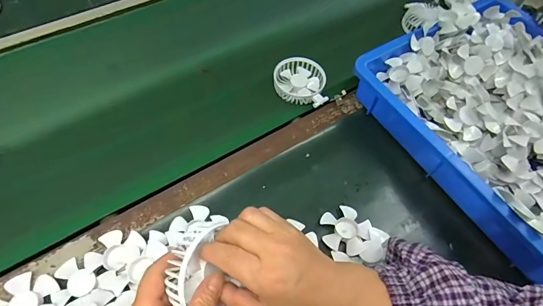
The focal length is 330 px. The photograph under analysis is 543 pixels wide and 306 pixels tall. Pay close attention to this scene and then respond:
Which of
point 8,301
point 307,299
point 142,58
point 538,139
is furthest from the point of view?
point 142,58

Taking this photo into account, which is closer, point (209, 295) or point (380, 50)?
point (209, 295)

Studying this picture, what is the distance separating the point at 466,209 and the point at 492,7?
0.424m

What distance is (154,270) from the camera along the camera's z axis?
0.284 m

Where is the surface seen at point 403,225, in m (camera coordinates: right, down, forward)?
(0.194, 0.107, 0.489)

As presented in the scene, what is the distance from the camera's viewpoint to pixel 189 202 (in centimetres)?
47.7

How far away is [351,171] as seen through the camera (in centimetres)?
52.8

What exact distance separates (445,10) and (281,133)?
1.255 feet

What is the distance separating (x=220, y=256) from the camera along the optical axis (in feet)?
0.910

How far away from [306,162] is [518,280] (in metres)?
0.335

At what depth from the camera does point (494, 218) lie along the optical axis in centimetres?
44.1

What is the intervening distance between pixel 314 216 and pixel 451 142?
0.238 metres

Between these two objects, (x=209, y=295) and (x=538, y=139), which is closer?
(x=209, y=295)

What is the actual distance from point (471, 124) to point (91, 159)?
2.130 feet

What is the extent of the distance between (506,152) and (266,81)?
392 millimetres

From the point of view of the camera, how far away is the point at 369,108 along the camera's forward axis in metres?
0.570

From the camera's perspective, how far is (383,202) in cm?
51.0

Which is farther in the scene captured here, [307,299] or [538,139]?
[538,139]

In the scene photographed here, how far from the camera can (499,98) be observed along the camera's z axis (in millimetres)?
541

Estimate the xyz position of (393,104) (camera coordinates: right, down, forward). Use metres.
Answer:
(0.183, -0.073, 0.501)

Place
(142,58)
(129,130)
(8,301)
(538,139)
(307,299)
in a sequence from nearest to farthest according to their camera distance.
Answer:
(307,299)
(8,301)
(538,139)
(129,130)
(142,58)

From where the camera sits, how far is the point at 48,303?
1.294 ft

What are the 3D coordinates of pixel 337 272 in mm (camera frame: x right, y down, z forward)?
(60, 109, 304)
